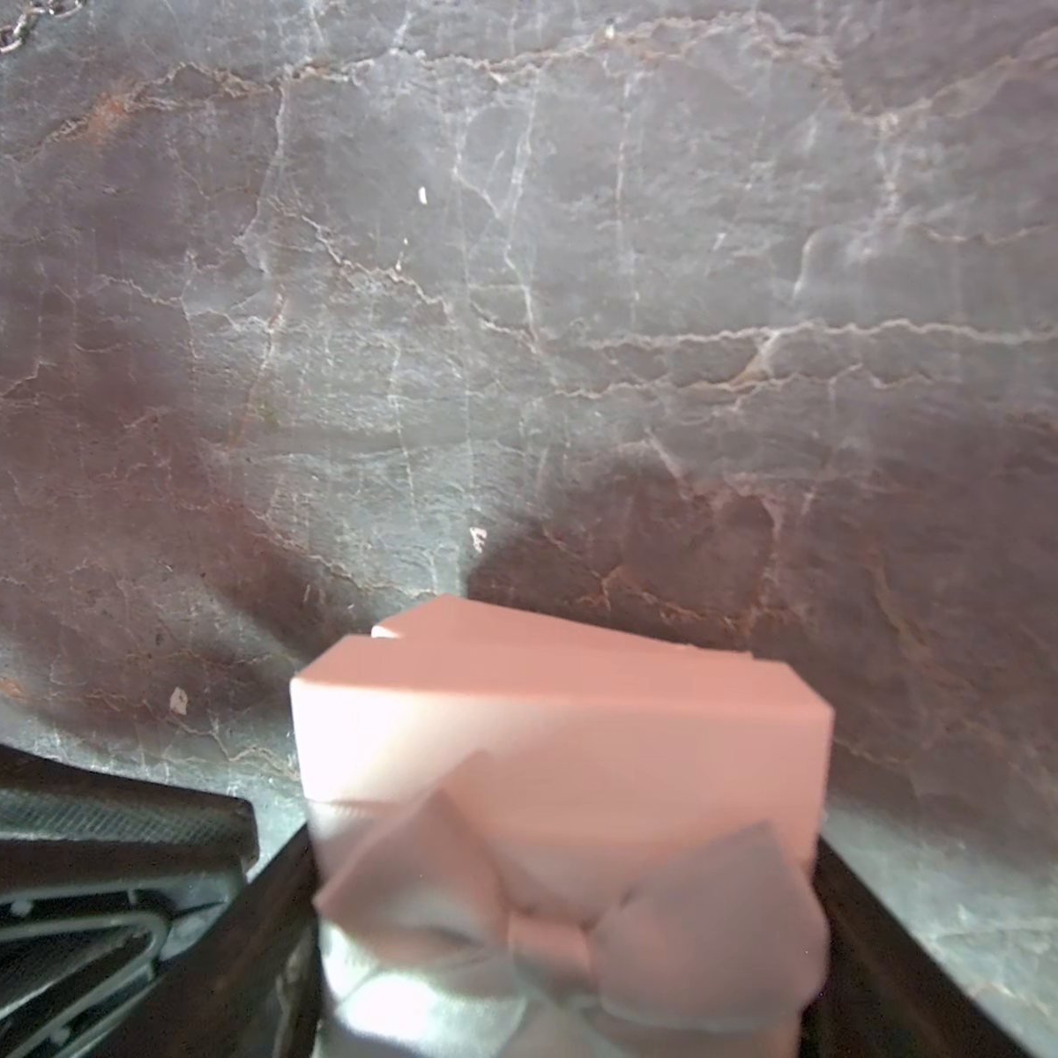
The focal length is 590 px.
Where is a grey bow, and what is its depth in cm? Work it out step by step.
Location: (704, 953)
Endpoints: (324, 885), (827, 937)
Size in the image = √((827 - 324)² + (937 - 885)²) = 506 px
Actual size ≈ 6.3 cm
Distance from the camera = focal length · actual size / size in the image = 590 · 6.3 / 506 = 7.3 cm
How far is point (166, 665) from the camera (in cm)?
17.2
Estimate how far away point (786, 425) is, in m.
0.125
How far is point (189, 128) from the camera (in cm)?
16.6
